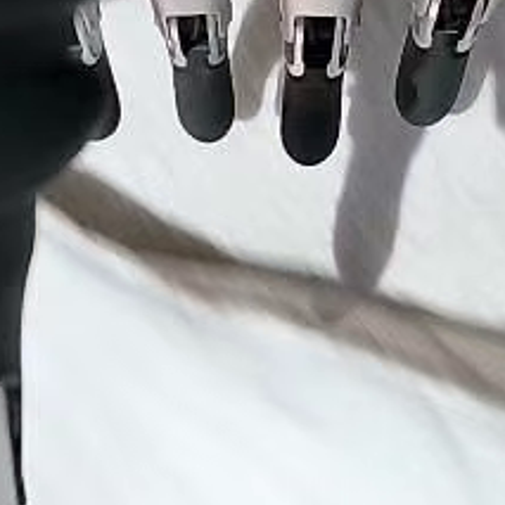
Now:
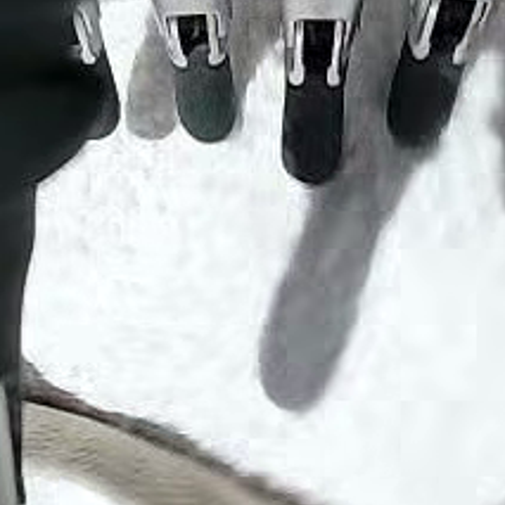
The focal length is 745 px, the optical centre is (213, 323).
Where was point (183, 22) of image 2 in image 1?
on the gripper
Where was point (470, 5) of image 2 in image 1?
on the gripper
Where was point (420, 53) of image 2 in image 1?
on the gripper
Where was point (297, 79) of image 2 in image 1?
on the gripper
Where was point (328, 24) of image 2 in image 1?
on the gripper
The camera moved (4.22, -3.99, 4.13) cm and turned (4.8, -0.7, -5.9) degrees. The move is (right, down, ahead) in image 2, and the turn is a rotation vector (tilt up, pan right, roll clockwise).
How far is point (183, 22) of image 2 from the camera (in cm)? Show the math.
Same point in image 1: it moves with the camera, so can't triangulate
Estimated depth ~ 14.8 cm
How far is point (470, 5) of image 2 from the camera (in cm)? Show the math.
Same point in image 1: it moves with the camera, so can't triangulate
Estimated depth ~ 12.4 cm
